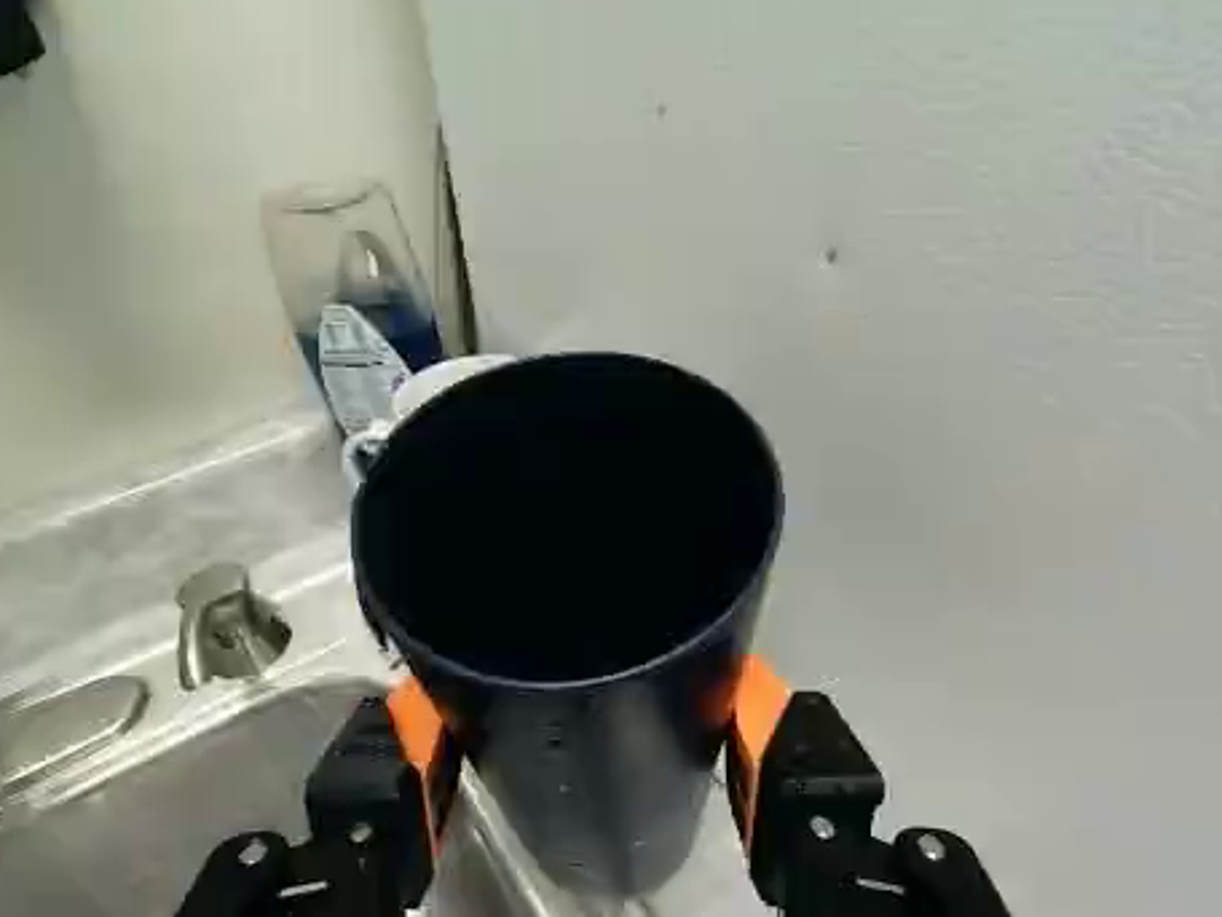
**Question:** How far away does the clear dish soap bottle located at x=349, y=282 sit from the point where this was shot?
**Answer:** 400 millimetres

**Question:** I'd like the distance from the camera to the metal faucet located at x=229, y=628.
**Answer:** 403 millimetres

